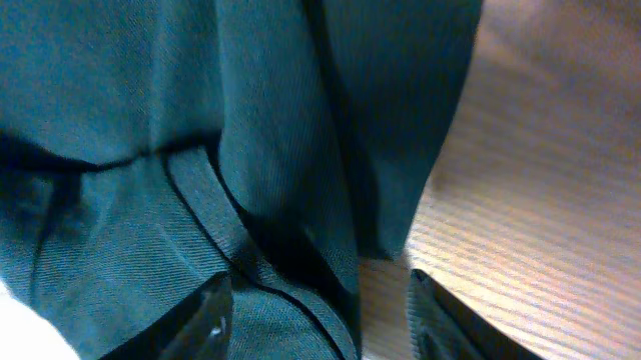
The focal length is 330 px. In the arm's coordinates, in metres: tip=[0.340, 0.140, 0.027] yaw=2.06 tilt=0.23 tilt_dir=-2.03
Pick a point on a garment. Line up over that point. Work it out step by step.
Garment: at (207, 196)
Going straight down, the gripper lands at: (325, 262)
Error right in the image ≈ -0.042 m
Error up in the image ≈ 0.023 m
Image right, in the arm's axes = (cos(yaw), sin(yaw)) = (cos(2.06), sin(2.06)) = (-0.470, 0.883)
Image up, in the arm's axes = (-sin(yaw), cos(yaw)) = (-0.883, -0.470)
Move = error right × image right + error up × image up = -0.042 × (-0.470, 0.883) + 0.023 × (-0.883, -0.470) = (-0.001, -0.048) m
Goal = tip + move = (0.340, 0.140) + (-0.001, -0.048) = (0.339, 0.092) m
Length of the move = √((-0.001)² + (-0.048)²) = 0.048 m
Lined up already (within 0.02 m)? 0.048 ≥ 0.02, so no
